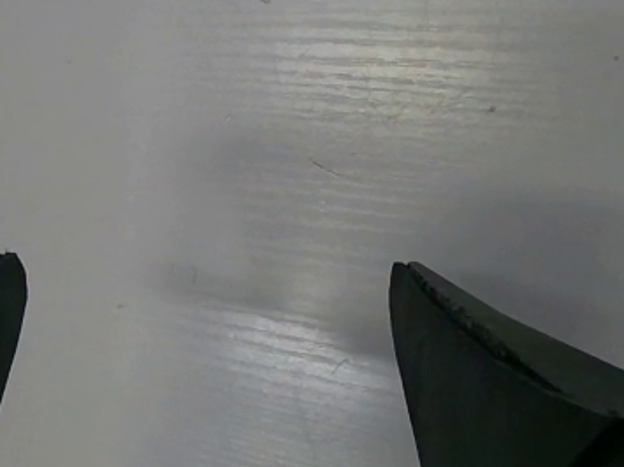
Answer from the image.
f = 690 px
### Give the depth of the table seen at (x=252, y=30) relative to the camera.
215 mm

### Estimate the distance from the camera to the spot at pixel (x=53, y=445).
244 mm

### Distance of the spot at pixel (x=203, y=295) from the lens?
227 mm

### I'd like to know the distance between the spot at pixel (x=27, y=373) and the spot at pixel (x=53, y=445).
28 mm

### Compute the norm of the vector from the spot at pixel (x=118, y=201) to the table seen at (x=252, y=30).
73 mm

